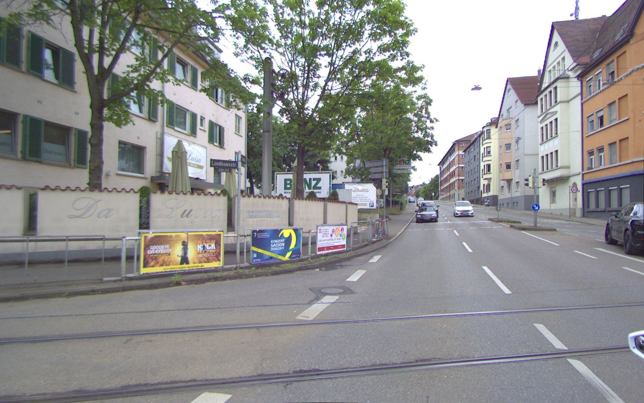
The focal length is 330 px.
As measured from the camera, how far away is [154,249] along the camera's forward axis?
7388mm

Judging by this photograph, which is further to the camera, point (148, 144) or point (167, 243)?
point (148, 144)

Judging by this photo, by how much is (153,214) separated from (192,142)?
11.7 metres

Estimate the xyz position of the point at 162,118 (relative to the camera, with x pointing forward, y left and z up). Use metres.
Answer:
(18.42, 9.03, 4.57)

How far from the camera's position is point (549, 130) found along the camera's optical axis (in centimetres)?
3653

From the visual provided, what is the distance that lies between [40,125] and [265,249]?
9995mm

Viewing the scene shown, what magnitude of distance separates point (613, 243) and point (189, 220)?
50.9ft

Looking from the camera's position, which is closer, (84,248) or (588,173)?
(84,248)

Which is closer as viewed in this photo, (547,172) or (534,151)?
(547,172)

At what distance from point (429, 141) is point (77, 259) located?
26.6 meters

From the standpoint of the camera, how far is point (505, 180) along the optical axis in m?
53.8

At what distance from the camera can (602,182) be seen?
2875cm

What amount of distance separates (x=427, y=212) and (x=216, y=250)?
73.8 ft

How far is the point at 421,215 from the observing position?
89.8 feet

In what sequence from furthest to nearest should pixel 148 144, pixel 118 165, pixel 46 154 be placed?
pixel 148 144 → pixel 118 165 → pixel 46 154

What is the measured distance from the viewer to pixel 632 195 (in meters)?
25.0

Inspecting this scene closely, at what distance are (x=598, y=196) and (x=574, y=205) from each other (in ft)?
13.9

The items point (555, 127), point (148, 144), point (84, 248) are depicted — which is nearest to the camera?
point (84, 248)

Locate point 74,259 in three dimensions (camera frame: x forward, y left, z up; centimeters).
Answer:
(902, 683, -145)

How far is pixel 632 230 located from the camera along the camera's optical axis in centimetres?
999

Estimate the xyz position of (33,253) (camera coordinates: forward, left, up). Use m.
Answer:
(8.64, 7.62, -1.25)

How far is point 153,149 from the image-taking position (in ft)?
58.2

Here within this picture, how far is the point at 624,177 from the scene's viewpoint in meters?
26.0
